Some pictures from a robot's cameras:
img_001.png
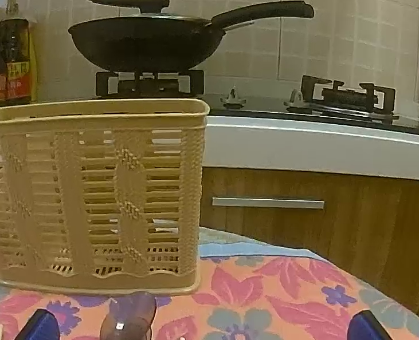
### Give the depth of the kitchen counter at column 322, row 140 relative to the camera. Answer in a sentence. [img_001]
Relative to the camera, the kitchen counter at column 322, row 140 sits at a depth of 40.5 centimeters.

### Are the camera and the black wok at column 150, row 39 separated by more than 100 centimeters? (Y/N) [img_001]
N.

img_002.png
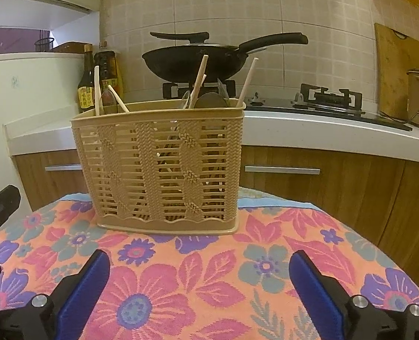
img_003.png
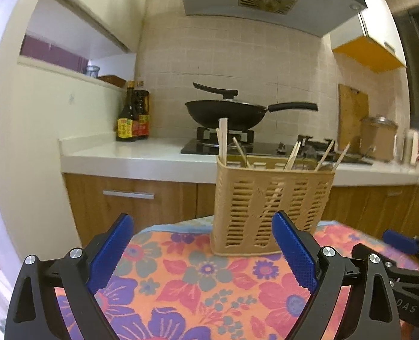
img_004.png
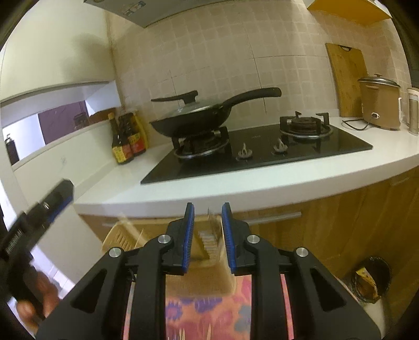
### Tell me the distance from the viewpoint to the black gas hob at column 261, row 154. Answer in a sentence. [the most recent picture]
From the lens, the black gas hob at column 261, row 154 is about 42.8 centimeters away.

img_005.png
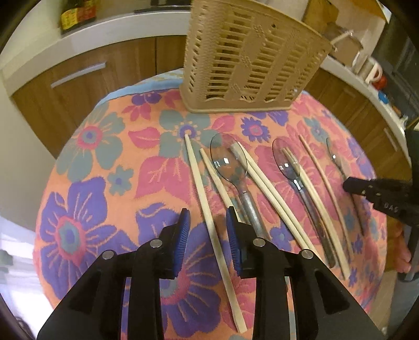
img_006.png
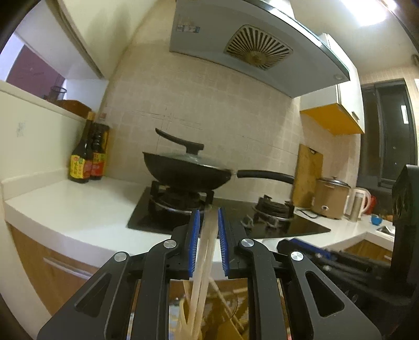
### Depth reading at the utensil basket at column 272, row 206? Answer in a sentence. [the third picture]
The utensil basket at column 272, row 206 is at a depth of 24.3 centimeters.

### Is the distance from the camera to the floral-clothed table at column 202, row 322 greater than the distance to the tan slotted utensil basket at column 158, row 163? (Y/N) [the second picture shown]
N.

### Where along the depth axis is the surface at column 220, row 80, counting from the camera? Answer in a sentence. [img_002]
The camera is separated from the surface at column 220, row 80 by 63.4 centimeters.

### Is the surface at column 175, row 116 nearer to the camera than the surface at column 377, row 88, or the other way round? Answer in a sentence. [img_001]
Between the surface at column 175, row 116 and the surface at column 377, row 88, the nearer to the camera turns out to be the surface at column 175, row 116.

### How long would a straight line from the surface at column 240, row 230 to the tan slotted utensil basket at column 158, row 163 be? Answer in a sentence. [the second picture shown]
A straight line from the surface at column 240, row 230 to the tan slotted utensil basket at column 158, row 163 would be 12.6 centimeters long.

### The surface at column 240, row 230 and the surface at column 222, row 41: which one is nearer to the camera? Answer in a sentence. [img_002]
Comparing how far the surface at column 240, row 230 and the surface at column 222, row 41 are from the camera, the nearer is the surface at column 240, row 230.

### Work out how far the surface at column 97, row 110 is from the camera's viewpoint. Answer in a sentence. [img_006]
Judging by eye, the surface at column 97, row 110 is 63.0 centimeters from the camera.

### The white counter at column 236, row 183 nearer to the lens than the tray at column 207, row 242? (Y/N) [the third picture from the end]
N.

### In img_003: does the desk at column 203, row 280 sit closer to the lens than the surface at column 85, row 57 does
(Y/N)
Y.

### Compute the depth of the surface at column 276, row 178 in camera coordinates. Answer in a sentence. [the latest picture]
The surface at column 276, row 178 lies at roughly 44.1 centimeters from the camera.

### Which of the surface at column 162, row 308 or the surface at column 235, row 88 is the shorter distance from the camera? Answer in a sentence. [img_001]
Comparing how far the surface at column 162, row 308 and the surface at column 235, row 88 are from the camera, the nearer is the surface at column 162, row 308.

